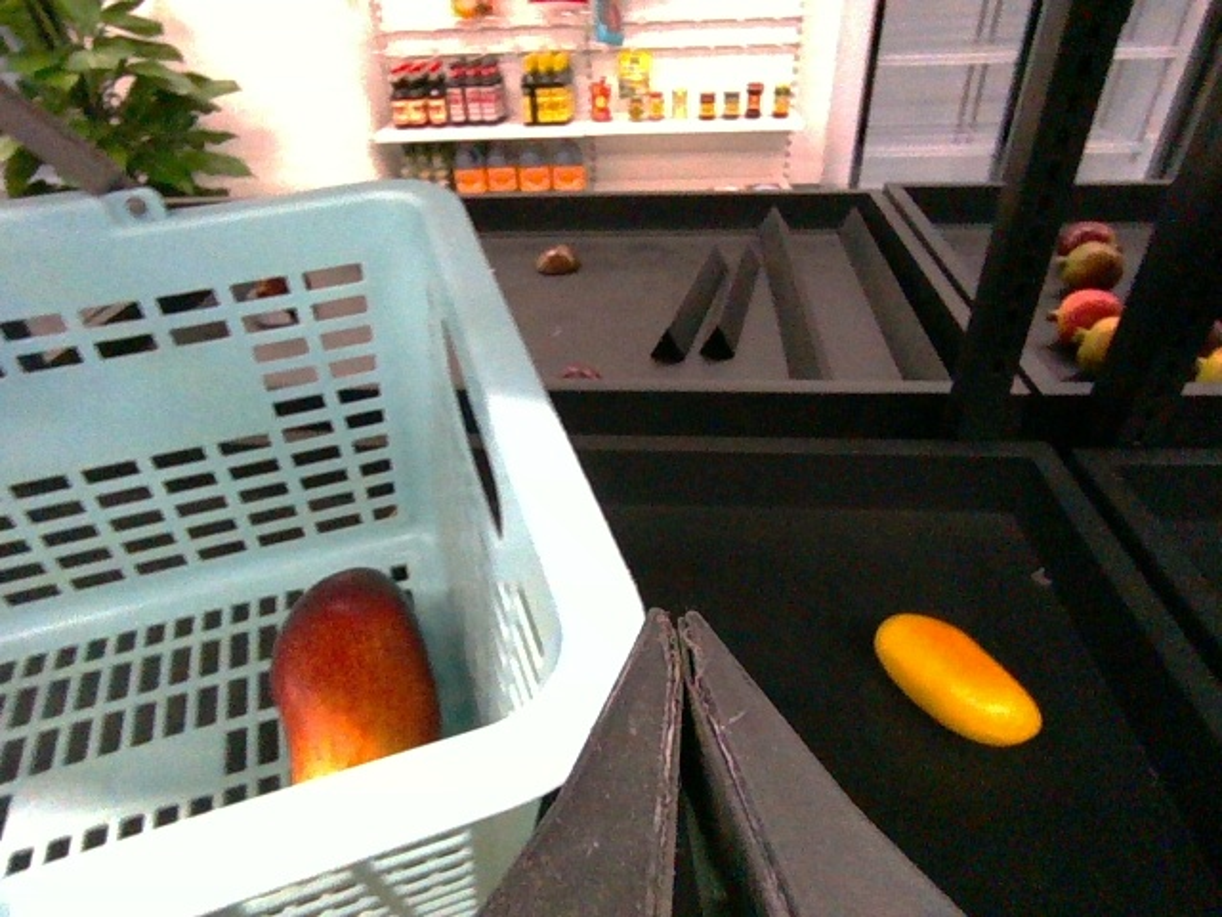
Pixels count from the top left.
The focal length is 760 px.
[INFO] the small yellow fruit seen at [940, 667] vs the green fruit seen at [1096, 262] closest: small yellow fruit
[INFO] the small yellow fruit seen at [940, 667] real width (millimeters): 64
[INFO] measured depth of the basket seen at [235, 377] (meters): 0.358
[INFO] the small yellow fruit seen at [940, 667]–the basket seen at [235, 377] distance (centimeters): 51.4
